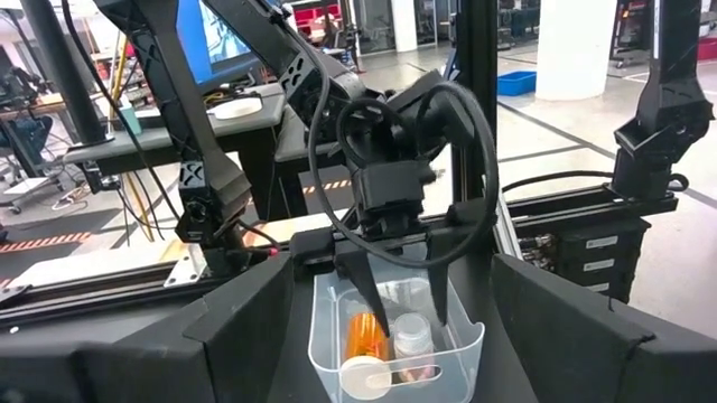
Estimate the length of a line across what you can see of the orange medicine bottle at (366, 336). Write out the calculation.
Real span ≈ 3.6 cm
Endpoints: (347, 336), (385, 336)
Span in the image = 385 − 347 = 38 px
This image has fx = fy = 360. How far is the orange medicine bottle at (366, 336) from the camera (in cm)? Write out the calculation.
Depth = focal length × real span ÷ span in the image = 360 × 3.6 ÷ 38 = 34.1 cm
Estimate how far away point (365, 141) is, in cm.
33.3
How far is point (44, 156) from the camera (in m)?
3.24
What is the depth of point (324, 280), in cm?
39.6
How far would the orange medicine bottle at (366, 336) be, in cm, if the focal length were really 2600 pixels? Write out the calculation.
Depth = focal length × real span ÷ span in the image = 2600 × 3.6 ÷ 38 = 246.3 cm
